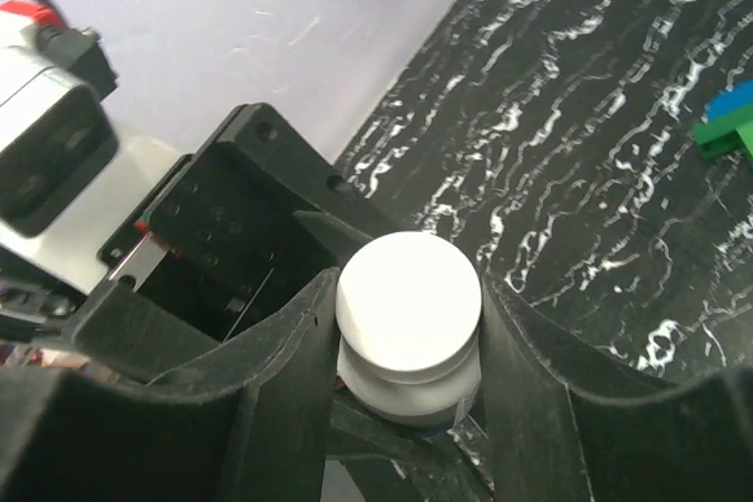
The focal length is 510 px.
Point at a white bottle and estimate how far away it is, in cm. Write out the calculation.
Pixel: (410, 288)
Endpoints: (339, 329), (477, 331)
Size in the image = √((477 - 339)² + (331 - 329)²) = 138 px
Physical size ≈ 3.5 cm
Depth = focal length · physical size / size in the image = 510 · 3.5 / 138 = 12.9 cm
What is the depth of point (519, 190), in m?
0.595
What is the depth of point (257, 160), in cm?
18.2
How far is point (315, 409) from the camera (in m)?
0.107
